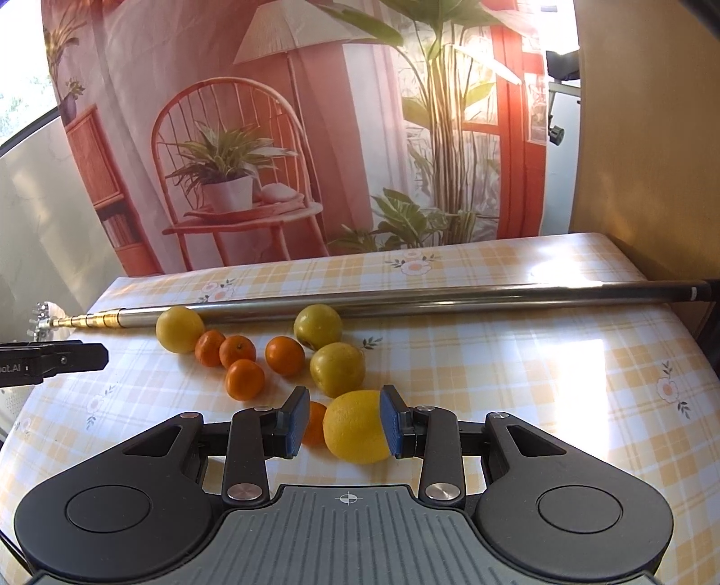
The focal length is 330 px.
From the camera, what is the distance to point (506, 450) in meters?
0.07

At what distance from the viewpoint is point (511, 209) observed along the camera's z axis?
626mm

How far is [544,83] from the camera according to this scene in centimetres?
43.8

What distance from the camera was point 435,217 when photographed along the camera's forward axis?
68.8cm

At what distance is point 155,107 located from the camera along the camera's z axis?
589 millimetres

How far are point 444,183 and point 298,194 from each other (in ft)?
1.05

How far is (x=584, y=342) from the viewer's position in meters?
0.27

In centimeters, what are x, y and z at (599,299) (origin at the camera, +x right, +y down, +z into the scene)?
(27.9, -1.7, 29.3)

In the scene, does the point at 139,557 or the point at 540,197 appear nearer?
the point at 139,557

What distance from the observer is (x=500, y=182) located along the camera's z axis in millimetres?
597

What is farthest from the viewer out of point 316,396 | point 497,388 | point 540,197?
point 540,197

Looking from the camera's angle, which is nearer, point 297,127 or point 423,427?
point 423,427

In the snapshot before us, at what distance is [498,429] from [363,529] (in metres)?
0.05

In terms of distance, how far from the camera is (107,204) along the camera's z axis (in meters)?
0.79

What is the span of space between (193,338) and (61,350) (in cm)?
18.7

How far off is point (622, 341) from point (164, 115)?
0.93 metres

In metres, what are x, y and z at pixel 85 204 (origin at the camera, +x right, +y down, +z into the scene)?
(-0.971, -0.413, 0.931)

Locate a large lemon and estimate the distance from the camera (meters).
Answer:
(180, 330), 0.342 meters
